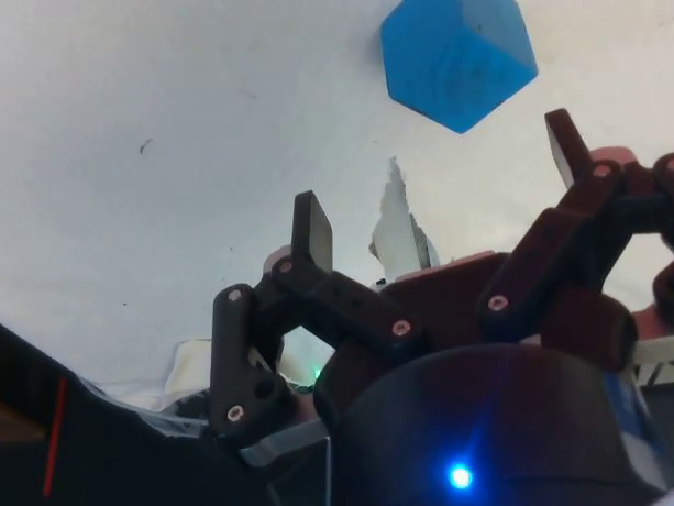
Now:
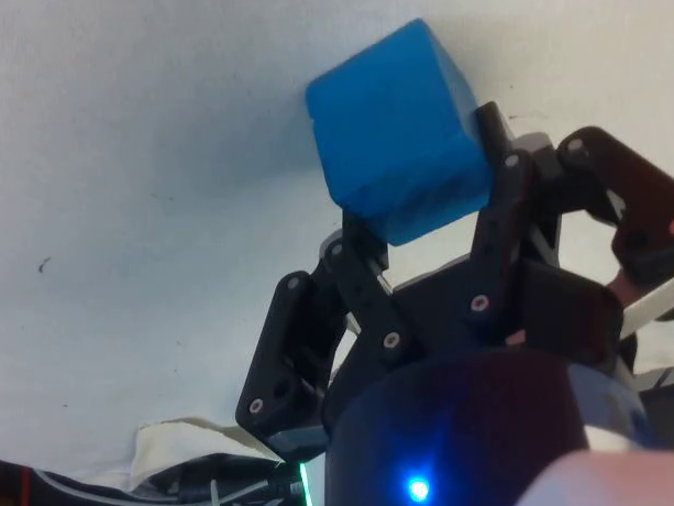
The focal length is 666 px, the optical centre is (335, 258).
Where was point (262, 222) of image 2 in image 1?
[320, 131]
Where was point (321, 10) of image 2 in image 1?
out of view
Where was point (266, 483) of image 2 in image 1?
hidden
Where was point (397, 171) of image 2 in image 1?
[435, 57]
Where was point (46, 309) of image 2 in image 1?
[136, 192]
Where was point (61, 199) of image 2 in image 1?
[173, 83]
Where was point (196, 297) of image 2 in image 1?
[255, 201]
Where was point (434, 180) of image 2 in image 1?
[462, 70]
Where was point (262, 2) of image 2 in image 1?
out of view
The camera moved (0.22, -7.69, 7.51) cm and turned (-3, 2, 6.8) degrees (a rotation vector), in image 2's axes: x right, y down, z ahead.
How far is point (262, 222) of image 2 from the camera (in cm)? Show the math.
In image 1: (320, 131)
Lens distortion: small
Without the rotation = (320, 131) rotated by (3, -2, -6.8) degrees = (279, 98)
Parallax in y = 98 - 222 = -124 px
Pixels from centre = 98 - 258 = -160 px
Depth = (focal length · move down - pixels from centre · move ahead) / parallax = (666 · (-7.69) - (-160) · 7.51) / (-124) = (-5121.54 - (-1201.6)) / (-124) = -3919.94 / (-124) = 31.6 cm
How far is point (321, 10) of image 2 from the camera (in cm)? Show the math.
In image 1: out of view, so can't triangulate
Depth ≈ 21.4 cm
